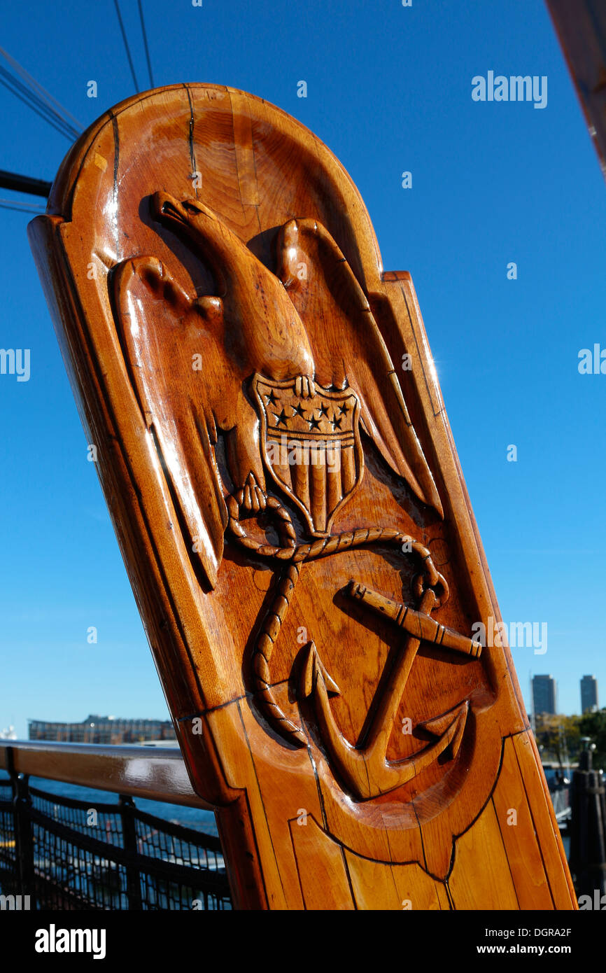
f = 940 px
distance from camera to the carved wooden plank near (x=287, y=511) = 31.9 inches
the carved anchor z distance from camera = 30.8 inches
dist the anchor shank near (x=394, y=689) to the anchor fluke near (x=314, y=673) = 3.1 inches
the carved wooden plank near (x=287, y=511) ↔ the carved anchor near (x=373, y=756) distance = 8.6 inches
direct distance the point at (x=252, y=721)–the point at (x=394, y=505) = 9.5 inches
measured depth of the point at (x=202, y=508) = 30.2 inches
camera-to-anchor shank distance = 31.9 inches
